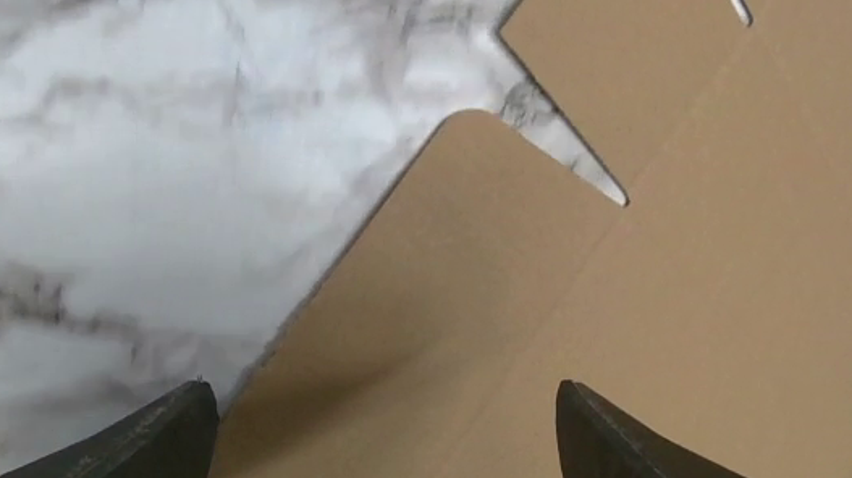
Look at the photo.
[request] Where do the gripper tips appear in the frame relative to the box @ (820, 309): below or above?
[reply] In the frame, the gripper tips are below the box @ (820, 309).
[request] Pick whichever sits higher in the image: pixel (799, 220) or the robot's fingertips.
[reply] In the image, pixel (799, 220) appears higher than the robot's fingertips.
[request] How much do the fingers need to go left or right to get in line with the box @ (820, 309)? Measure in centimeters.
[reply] That's 14.9 centimeters to the right.
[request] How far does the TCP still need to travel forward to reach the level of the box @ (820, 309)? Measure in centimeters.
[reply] I'd say 7.3 centimeters.
